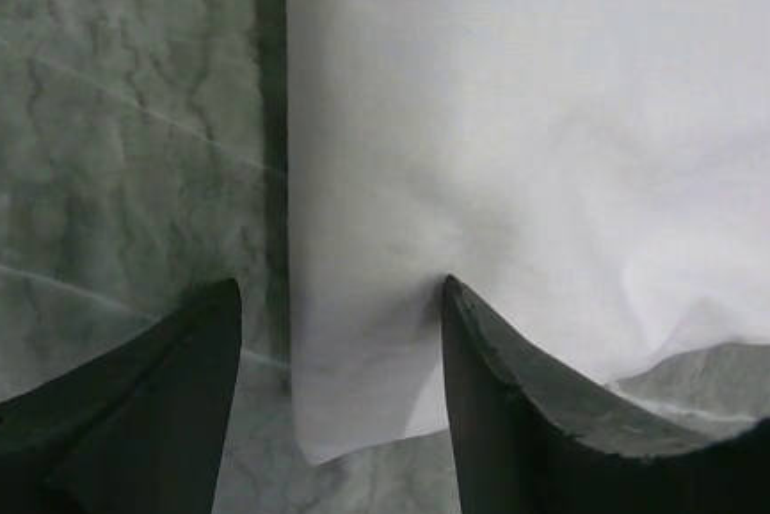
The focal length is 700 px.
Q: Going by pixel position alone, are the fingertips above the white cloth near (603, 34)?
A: No.
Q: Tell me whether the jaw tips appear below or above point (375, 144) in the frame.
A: The jaw tips appear below point (375, 144) in the frame.
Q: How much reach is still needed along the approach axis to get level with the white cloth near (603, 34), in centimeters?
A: Around 4 centimeters to go.
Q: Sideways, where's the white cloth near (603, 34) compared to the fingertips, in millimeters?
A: Something like 56 millimeters to the right.
